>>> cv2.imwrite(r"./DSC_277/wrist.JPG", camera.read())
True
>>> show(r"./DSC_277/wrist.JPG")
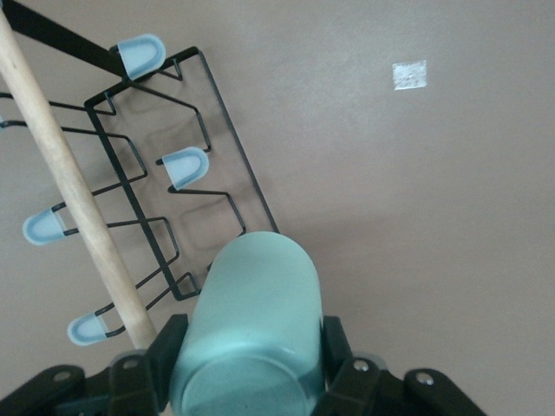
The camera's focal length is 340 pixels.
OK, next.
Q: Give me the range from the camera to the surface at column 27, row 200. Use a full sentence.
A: The estimated depth of the surface at column 27, row 200 from the camera is 14.7 in.
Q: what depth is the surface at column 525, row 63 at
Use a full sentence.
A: The estimated depth of the surface at column 525, row 63 from the camera is 11.9 in.
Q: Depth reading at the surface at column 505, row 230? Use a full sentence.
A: From the viewpoint of this photo, the surface at column 505, row 230 is 12.8 in away.
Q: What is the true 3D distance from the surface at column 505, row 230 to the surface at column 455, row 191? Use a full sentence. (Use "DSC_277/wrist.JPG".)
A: The distance separating the surface at column 505, row 230 and the surface at column 455, row 191 is roughly 2.4 in.
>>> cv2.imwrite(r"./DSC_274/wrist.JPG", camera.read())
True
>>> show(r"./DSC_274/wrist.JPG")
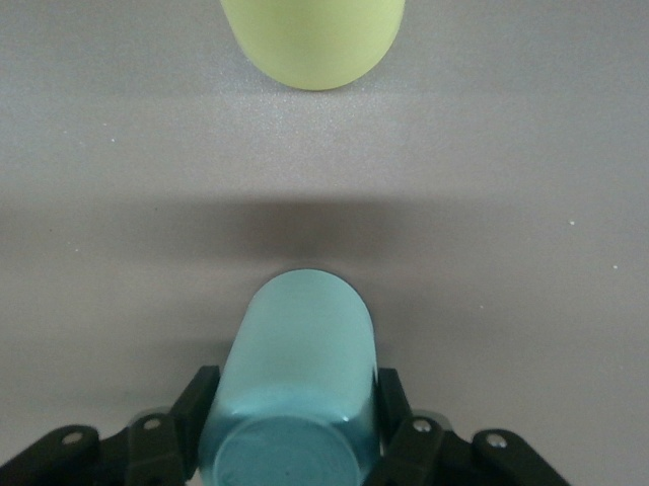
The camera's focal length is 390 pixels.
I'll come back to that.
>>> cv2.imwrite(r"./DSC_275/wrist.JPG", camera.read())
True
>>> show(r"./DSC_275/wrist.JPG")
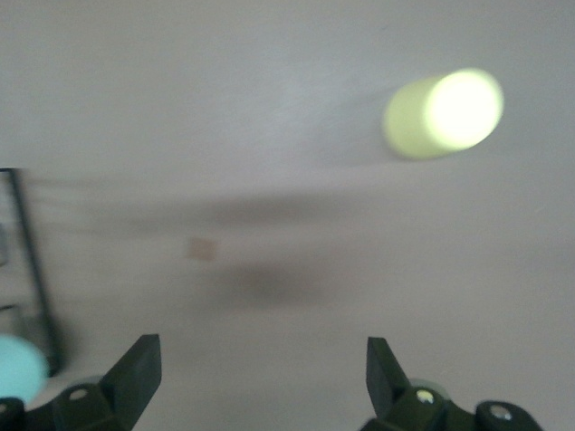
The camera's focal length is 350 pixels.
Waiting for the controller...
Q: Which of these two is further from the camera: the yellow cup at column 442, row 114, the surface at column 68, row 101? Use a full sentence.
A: When the yellow cup at column 442, row 114 and the surface at column 68, row 101 are compared by camera distance, the farther is the surface at column 68, row 101.
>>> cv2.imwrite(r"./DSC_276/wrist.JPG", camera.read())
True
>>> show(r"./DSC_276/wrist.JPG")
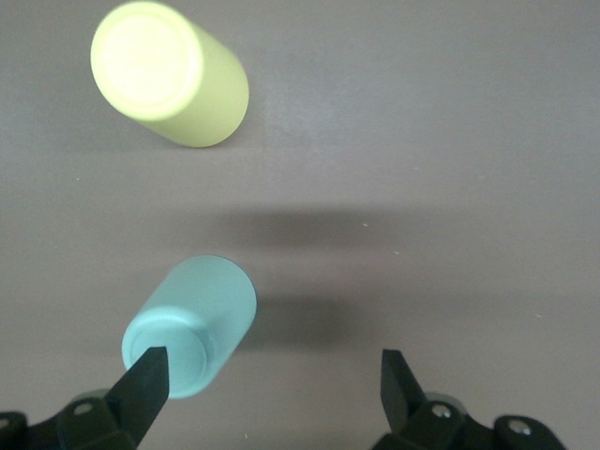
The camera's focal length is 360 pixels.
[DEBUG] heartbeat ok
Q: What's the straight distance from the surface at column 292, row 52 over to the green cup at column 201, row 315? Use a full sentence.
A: Measured point to point, the surface at column 292, row 52 and the green cup at column 201, row 315 are 7.2 in apart.
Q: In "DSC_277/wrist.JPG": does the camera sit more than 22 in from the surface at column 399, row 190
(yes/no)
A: No
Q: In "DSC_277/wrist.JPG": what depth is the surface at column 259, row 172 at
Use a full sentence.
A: The scene depth at the surface at column 259, row 172 is 13.4 in.
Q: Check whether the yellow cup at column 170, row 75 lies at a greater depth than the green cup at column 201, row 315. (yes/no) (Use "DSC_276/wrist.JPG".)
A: No
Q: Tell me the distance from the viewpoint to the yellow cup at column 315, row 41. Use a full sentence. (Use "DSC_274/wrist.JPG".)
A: The range from the camera to the yellow cup at column 315, row 41 is 4.9 in.
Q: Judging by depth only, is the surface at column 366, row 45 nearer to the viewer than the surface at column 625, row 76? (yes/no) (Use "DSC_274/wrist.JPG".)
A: Yes
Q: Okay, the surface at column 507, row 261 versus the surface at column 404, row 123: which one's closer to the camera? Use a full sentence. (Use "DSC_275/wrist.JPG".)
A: Of the two, the surface at column 507, row 261 and the surface at column 404, row 123, the one nearest the camera is the surface at column 404, row 123.
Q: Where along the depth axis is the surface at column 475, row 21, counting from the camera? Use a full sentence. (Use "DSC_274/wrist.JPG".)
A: The estimated depth of the surface at column 475, row 21 from the camera is 6.6 in.
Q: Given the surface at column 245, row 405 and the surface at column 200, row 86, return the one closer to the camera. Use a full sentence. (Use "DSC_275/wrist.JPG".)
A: Of the surface at column 200, row 86 and the surface at column 245, row 405, the one nearer the lens is the surface at column 200, row 86.
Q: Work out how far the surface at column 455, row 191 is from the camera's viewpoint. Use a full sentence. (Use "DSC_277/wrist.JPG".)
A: The distance between the lens and the surface at column 455, row 191 is 12.8 in.
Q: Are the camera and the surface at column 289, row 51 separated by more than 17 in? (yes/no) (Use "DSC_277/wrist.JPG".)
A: No
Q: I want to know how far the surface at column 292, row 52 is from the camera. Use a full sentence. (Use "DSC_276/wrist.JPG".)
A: The image puts the surface at column 292, row 52 at a depth of 9.9 in.
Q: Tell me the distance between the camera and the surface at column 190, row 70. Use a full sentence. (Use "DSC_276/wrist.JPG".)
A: The surface at column 190, row 70 has a depth from the camera of 6.9 in.
